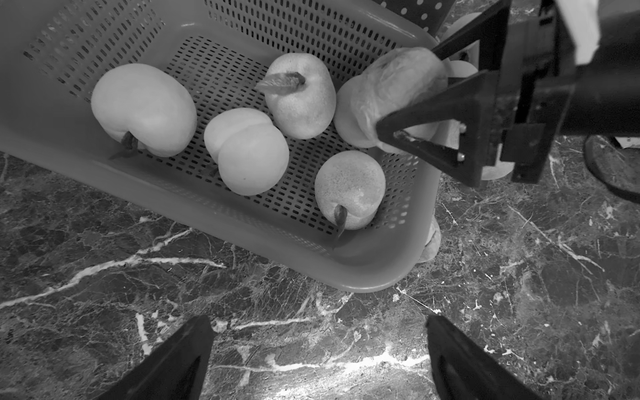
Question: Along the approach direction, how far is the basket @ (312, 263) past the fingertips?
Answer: 69 millimeters

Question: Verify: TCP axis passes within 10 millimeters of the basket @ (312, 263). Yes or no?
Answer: No

